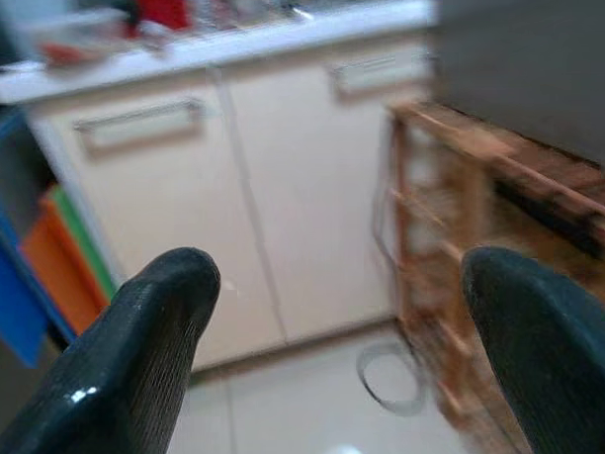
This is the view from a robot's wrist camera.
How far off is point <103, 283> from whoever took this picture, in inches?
31.8 inches

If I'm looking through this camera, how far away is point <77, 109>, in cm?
64.9 centimeters

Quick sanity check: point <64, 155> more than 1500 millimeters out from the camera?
no

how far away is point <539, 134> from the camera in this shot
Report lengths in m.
0.475 meters

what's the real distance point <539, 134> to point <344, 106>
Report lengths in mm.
349 millimeters

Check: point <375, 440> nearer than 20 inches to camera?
no

